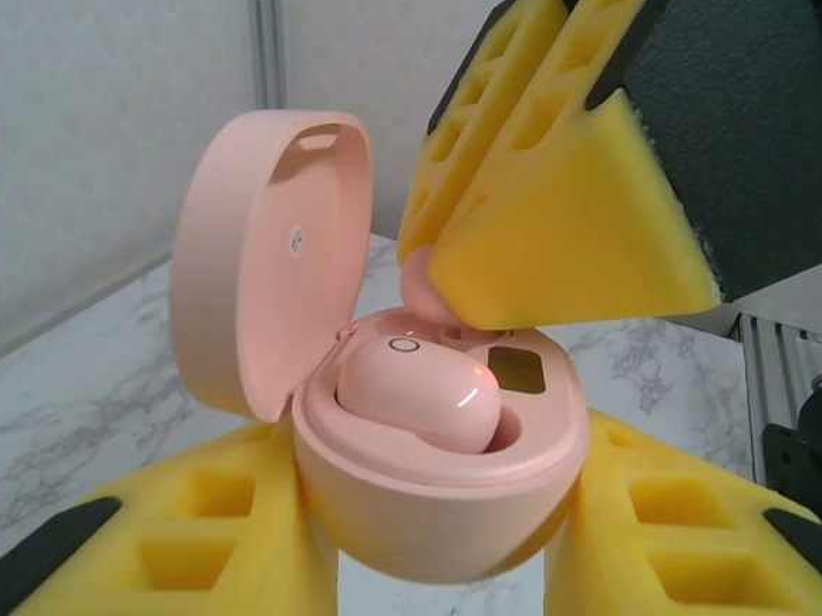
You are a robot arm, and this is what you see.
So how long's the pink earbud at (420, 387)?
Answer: The maximum extent of the pink earbud at (420, 387) is roughly 2 centimetres.
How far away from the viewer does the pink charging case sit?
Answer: The scene depth at the pink charging case is 8 centimetres.
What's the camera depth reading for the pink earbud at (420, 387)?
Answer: The depth of the pink earbud at (420, 387) is 6 centimetres.
